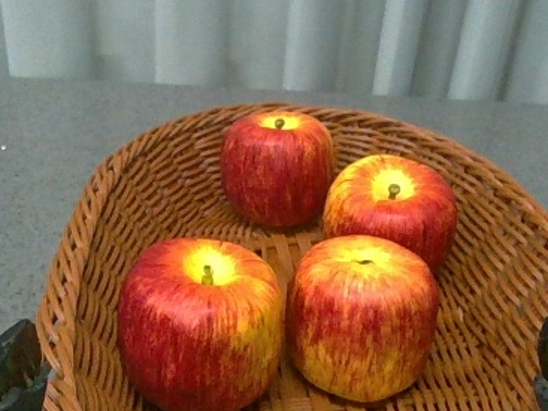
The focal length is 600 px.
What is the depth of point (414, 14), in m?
0.62
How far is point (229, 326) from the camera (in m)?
0.22
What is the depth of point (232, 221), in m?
0.39
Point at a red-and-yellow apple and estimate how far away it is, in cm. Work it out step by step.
Location: (276, 162)
Edge pixels: (276, 111), (276, 226)
Size in the image = 226 - 111 = 115 px
True size ~ 7.0 cm
Distance from the camera = focal length * true size / size in the image = 600 * 7.0 / 115 = 36.5 cm
